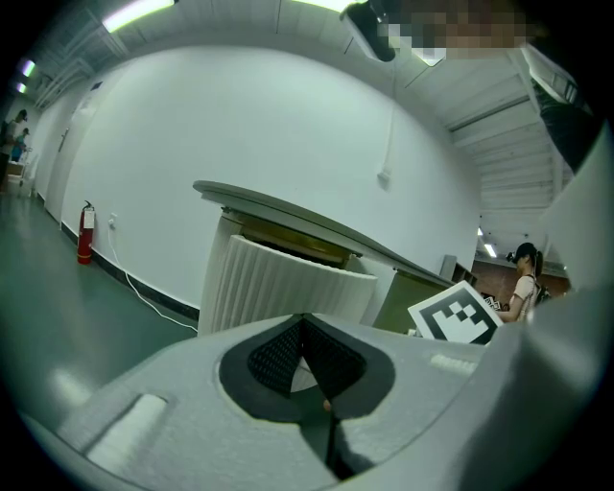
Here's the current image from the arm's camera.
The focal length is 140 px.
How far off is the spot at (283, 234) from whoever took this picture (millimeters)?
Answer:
240 millimeters
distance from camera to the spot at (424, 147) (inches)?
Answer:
38.2 inches
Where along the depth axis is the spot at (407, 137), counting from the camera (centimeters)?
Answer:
92.0 centimeters
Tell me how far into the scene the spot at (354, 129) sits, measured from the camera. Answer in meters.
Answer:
0.823 meters
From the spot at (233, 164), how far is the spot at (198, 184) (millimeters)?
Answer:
673 millimeters
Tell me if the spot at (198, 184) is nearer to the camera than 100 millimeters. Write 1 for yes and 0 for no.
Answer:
0
